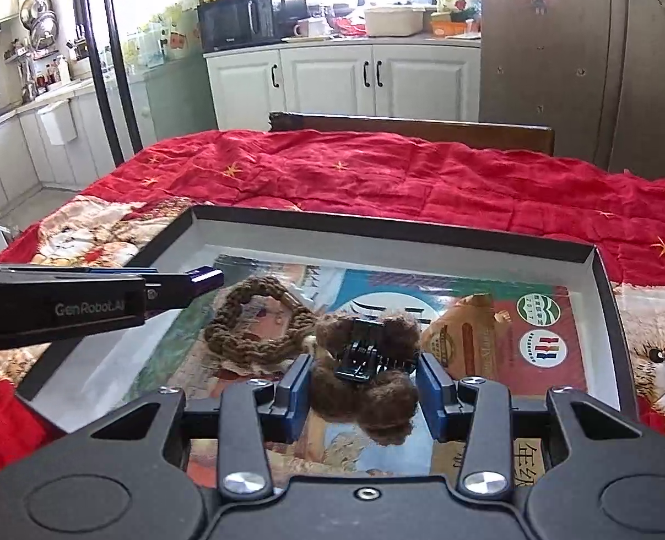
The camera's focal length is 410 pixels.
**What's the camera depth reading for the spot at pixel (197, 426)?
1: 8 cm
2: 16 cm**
1: 8 cm

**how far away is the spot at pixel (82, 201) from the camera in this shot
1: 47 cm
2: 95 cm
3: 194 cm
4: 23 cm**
1: 47 cm

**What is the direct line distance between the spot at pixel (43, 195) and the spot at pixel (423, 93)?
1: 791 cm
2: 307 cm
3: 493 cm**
2: 307 cm

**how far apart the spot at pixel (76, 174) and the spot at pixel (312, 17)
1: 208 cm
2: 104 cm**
1: 208 cm

